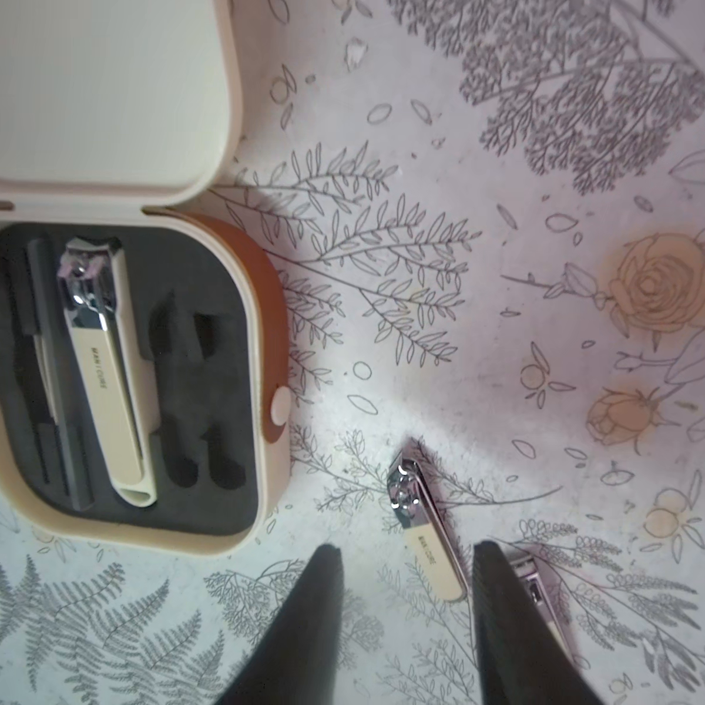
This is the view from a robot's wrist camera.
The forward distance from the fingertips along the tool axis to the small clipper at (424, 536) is 3.0 cm.
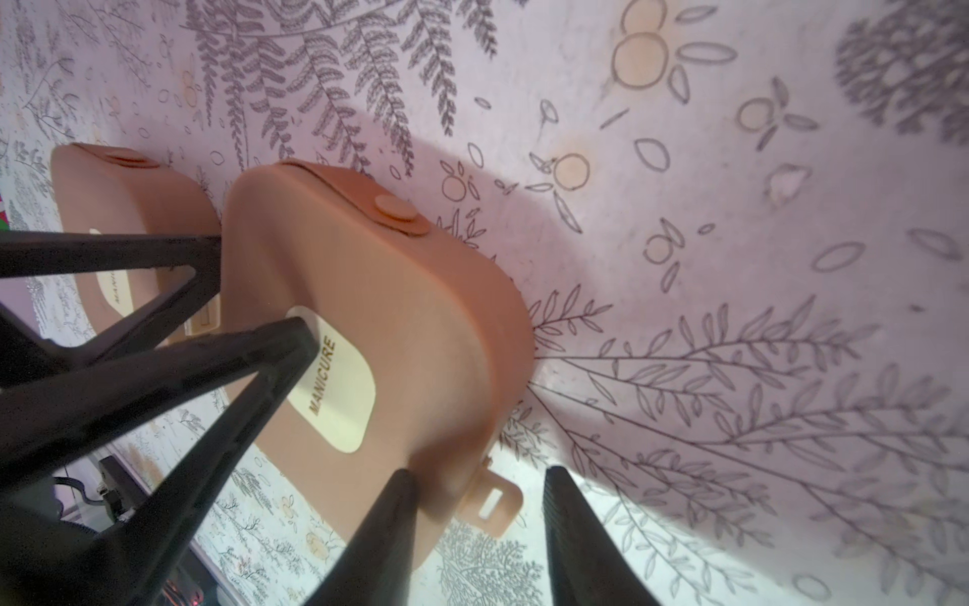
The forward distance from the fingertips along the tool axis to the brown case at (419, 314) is 0.9 cm.
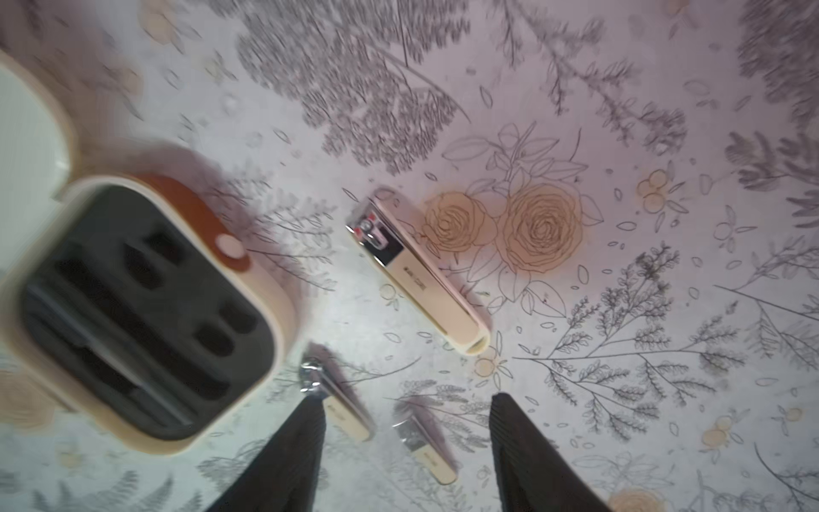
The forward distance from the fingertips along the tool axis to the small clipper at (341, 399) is 3.9 cm.
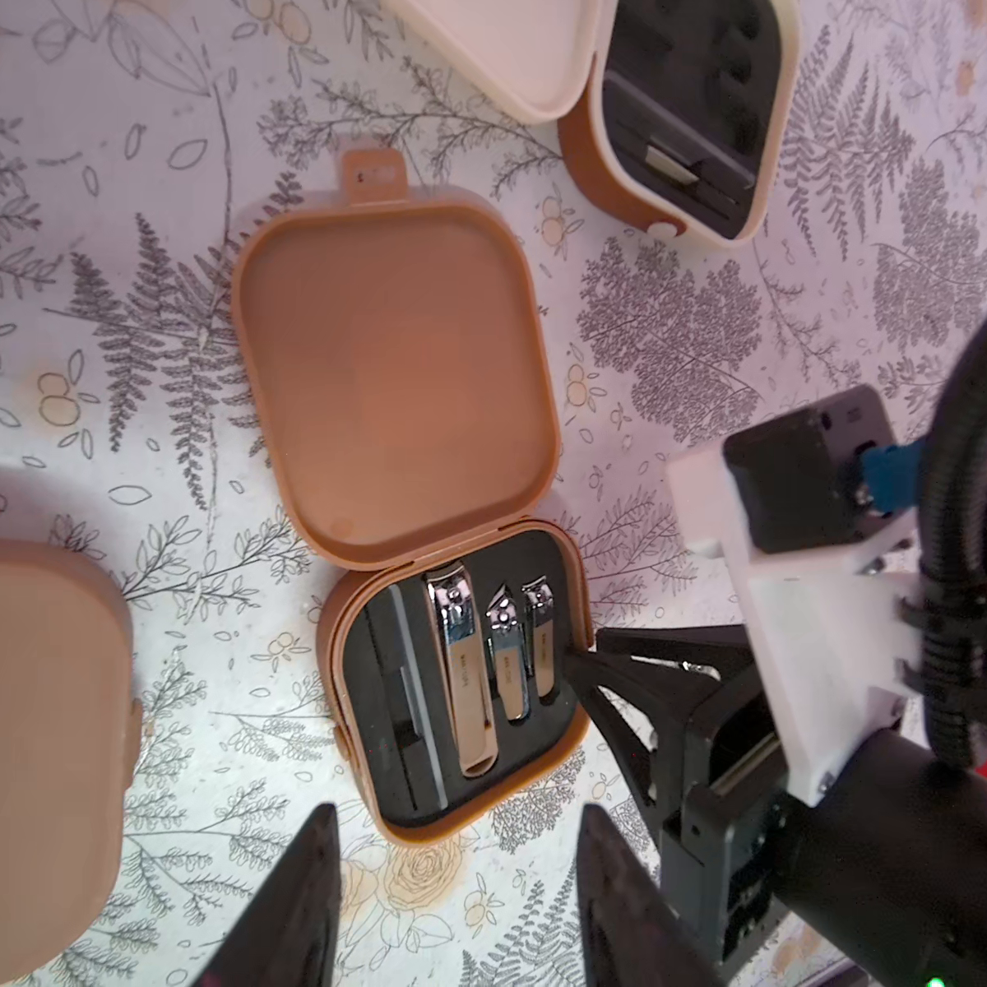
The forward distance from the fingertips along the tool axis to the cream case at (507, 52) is 15.0 cm.
